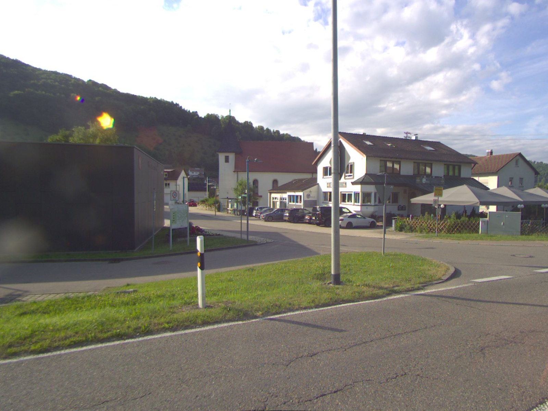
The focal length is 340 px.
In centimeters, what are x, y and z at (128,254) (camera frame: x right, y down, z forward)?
(-703, 227, 1647)

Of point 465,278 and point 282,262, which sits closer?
point 465,278

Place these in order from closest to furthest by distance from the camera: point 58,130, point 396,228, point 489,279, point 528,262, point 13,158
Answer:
point 489,279
point 528,262
point 13,158
point 396,228
point 58,130

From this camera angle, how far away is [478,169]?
158ft

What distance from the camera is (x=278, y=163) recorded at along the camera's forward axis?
6794cm

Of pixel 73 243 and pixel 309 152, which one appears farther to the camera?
pixel 309 152

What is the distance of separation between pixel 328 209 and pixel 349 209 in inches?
1237

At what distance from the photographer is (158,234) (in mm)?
25251

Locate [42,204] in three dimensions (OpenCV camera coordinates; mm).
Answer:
(-12297, -54, 18219)

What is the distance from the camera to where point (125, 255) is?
1637 centimetres

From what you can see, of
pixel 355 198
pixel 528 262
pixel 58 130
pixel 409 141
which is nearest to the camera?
pixel 528 262

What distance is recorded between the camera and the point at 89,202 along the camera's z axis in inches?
735

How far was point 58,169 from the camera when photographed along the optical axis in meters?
18.3

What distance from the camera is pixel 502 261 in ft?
34.1

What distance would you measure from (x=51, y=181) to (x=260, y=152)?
53.0 metres

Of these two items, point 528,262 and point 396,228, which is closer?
point 528,262

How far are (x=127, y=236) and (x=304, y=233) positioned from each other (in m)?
11.7

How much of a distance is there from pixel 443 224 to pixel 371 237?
804 cm

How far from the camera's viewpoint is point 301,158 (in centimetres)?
6906

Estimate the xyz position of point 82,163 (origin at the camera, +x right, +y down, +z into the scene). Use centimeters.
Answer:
(-1033, -216, 1846)

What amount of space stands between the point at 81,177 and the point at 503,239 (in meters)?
23.6

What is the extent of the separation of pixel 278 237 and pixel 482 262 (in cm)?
1269

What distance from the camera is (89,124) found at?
5644 centimetres
